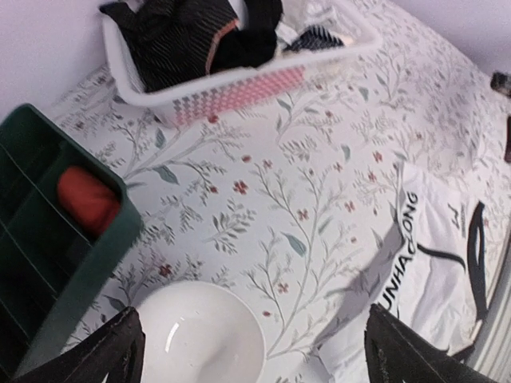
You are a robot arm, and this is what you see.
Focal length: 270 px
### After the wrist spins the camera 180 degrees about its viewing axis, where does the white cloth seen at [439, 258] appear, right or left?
left

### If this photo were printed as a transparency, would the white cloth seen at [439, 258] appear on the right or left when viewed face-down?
left

